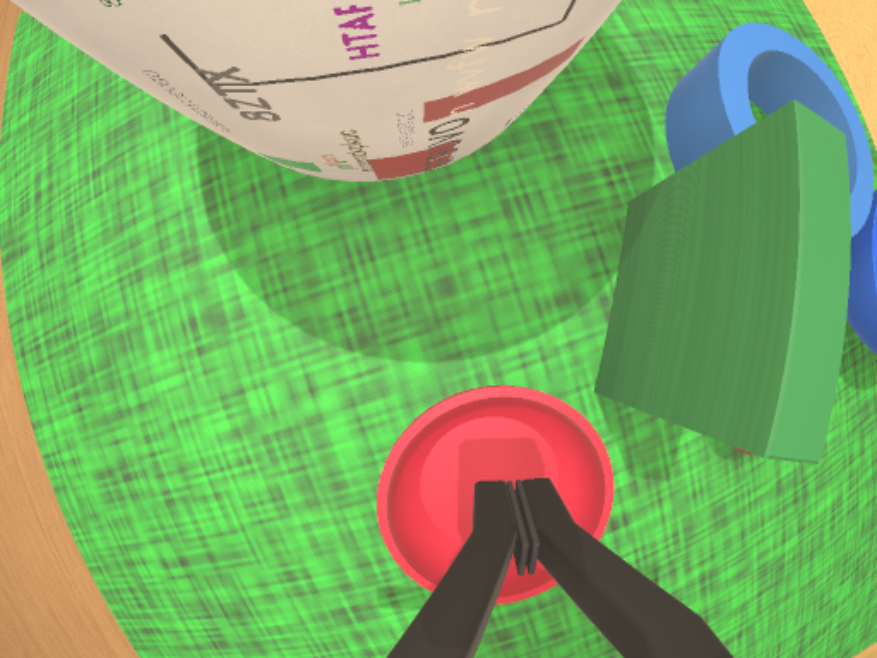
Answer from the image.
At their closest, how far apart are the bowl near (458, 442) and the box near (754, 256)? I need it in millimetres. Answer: 13 mm
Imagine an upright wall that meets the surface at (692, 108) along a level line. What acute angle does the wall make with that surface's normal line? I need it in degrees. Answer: 90°
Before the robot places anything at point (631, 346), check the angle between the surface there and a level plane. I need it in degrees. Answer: 90°
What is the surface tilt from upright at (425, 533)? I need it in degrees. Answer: 45°
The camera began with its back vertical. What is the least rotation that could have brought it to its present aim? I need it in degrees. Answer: 89°
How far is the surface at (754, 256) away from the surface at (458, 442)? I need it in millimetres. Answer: 126 mm
